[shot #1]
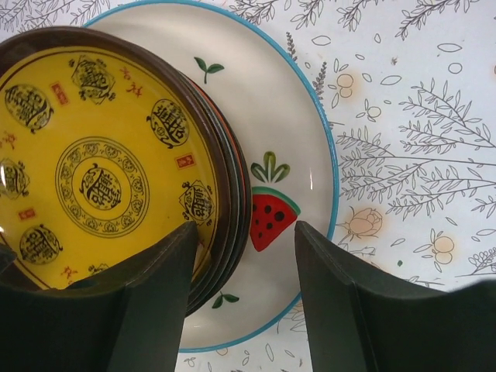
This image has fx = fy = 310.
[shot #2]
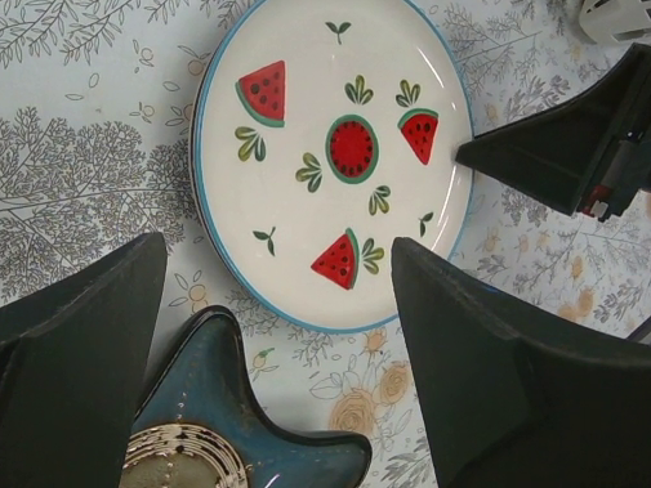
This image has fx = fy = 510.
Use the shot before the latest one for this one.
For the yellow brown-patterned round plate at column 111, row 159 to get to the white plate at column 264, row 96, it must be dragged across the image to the right.
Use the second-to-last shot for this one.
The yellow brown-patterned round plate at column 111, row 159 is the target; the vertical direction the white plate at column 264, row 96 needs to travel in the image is down.
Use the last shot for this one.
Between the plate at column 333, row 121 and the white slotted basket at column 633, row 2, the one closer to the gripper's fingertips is the plate.
